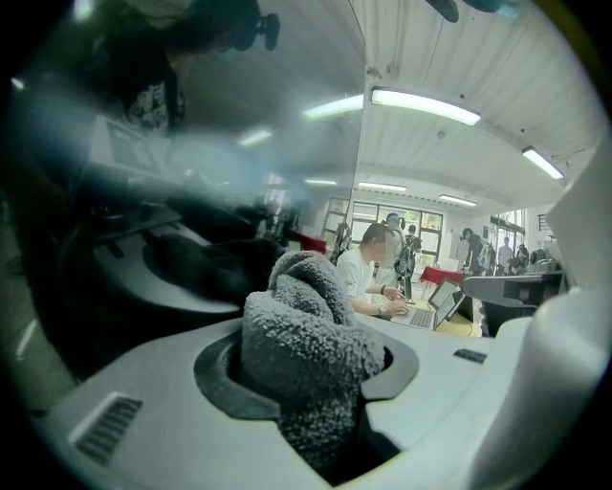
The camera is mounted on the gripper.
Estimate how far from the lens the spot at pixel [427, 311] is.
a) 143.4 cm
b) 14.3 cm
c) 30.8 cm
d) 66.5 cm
d
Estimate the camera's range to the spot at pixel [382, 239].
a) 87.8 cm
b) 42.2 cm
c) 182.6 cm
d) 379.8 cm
a
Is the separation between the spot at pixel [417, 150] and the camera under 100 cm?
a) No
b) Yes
a
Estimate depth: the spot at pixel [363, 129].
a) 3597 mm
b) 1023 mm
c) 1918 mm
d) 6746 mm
c
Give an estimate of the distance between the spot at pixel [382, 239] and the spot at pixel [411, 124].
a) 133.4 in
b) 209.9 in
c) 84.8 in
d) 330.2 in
c
